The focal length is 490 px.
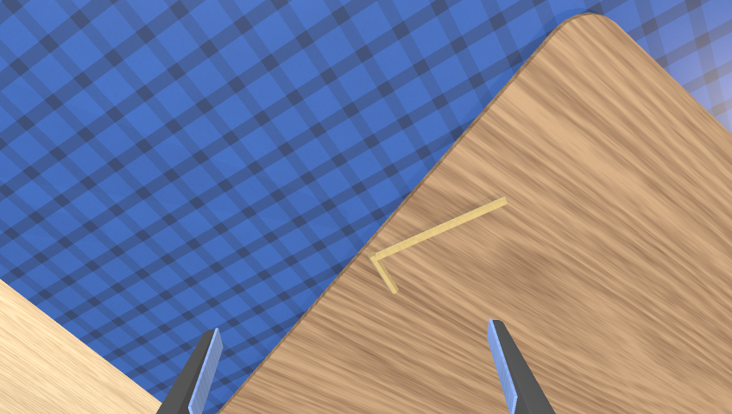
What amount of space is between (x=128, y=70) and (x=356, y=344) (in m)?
0.129

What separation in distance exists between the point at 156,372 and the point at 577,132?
18.9cm

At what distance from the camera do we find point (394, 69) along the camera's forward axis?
145 mm

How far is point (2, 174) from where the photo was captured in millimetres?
159

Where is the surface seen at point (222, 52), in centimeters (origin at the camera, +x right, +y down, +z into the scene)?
(-4.1, -4.5, 14.1)

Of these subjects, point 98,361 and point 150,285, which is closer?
point 150,285

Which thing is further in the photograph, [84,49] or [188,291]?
[188,291]

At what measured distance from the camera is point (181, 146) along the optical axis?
0.511ft

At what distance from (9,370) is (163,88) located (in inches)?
52.30

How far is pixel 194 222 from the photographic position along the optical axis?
170mm

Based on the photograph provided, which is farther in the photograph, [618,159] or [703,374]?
[703,374]

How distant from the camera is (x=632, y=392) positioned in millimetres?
220

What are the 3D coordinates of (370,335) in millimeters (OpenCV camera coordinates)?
(2, 52, 197)

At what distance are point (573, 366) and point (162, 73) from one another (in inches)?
7.69

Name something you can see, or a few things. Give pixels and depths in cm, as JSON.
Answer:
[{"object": "hex key", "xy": [426, 235], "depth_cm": 17.0}]

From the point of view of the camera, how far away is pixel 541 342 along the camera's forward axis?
0.202 m

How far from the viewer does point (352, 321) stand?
0.193m

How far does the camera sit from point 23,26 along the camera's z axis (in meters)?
0.136
